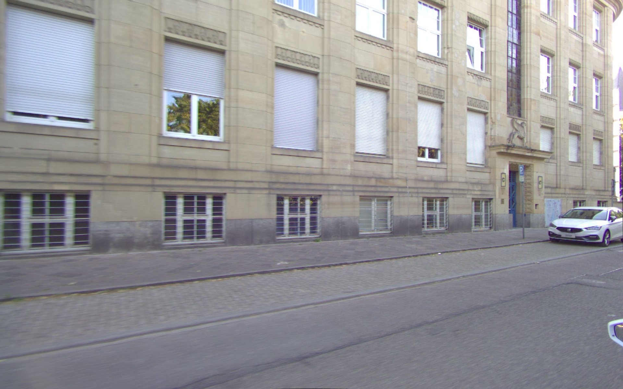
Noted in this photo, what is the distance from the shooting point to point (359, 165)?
12.1 metres

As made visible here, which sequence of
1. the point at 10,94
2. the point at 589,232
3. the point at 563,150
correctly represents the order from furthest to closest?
1. the point at 563,150
2. the point at 589,232
3. the point at 10,94

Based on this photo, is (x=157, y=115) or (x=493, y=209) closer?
(x=157, y=115)

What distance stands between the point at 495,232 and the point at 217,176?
12175 millimetres

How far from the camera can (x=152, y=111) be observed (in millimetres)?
8579

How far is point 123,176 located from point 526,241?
1394 cm

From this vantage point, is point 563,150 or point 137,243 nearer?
point 137,243

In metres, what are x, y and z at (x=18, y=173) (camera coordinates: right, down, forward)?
(-6.60, -0.50, 7.14)

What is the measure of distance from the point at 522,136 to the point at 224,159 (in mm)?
16463

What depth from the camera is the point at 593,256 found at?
9.30 m

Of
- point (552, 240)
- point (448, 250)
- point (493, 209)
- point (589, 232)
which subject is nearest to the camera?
point (448, 250)

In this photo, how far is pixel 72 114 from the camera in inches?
315

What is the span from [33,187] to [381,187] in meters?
10.3

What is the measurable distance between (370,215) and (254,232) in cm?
475

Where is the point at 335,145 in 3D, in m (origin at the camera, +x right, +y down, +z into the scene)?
(0.77, -1.78, 11.41)

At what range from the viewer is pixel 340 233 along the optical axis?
1136 cm

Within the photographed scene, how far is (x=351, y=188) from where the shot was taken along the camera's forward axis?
1168cm

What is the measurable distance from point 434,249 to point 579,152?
721 inches

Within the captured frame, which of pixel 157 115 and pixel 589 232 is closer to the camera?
pixel 157 115

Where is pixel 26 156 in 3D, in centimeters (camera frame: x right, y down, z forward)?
(-661, -90, 736)

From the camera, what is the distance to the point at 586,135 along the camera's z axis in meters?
21.4

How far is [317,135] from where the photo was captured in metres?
11.2

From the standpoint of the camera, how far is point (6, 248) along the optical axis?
7.16m
